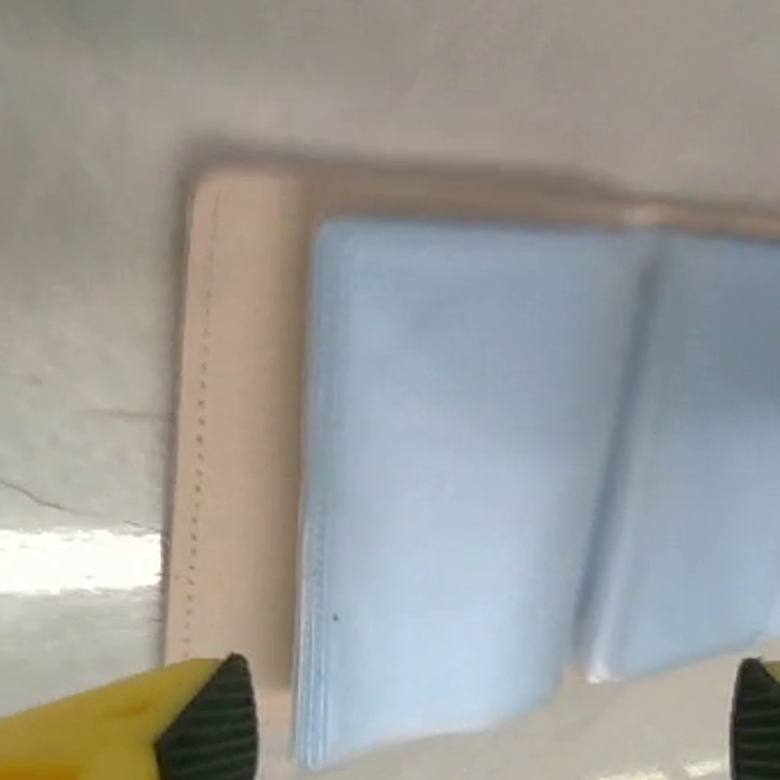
<question>From where the fingers are now, what move reaches the card holder at pixel (466, 352)? Give all three directions.</question>
<answer>left: 4mm, up: 6mm, forward: 75mm</answer>
